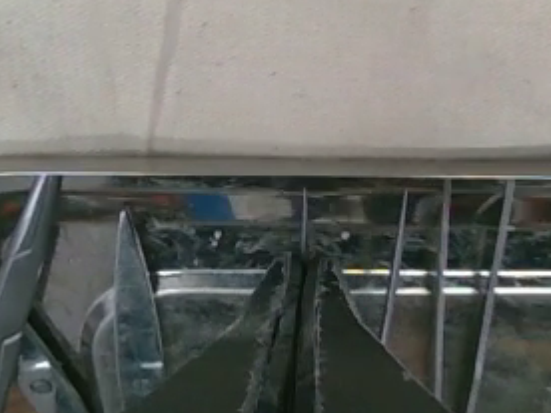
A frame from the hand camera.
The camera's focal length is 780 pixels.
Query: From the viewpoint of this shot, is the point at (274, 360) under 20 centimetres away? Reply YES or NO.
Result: YES
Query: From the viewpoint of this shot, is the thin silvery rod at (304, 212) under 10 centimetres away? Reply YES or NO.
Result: NO
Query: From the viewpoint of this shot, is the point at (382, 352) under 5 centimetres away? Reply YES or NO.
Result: NO
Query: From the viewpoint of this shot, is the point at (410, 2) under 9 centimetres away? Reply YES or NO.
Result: NO
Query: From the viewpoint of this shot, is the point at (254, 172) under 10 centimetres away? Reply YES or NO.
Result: NO
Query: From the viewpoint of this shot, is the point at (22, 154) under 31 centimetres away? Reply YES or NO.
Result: YES
